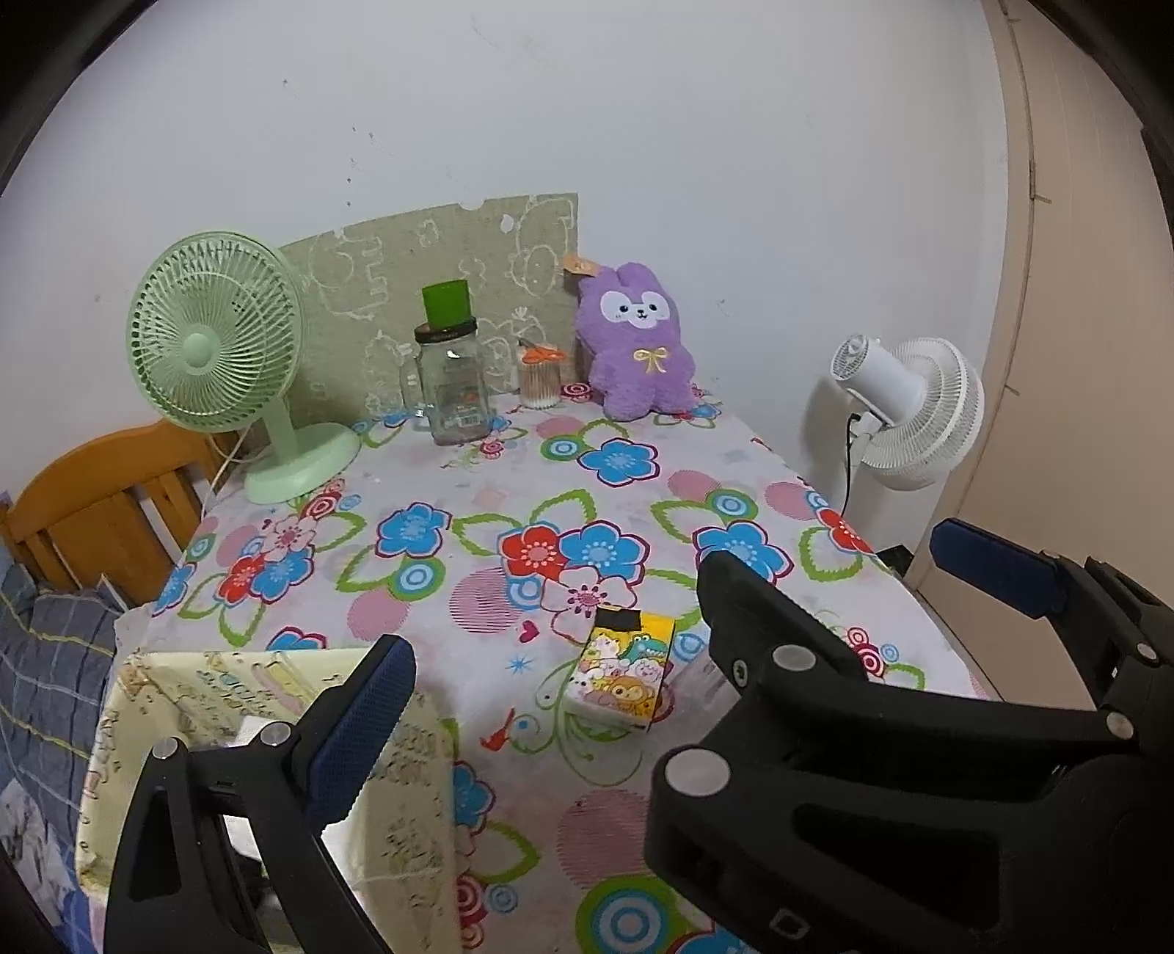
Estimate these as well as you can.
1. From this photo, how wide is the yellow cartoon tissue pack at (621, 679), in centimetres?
5.1 cm
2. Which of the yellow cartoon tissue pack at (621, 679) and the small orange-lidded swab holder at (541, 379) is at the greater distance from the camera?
the small orange-lidded swab holder
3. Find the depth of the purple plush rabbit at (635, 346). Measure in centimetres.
51.7 cm
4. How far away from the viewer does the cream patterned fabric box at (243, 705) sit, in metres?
0.174 m
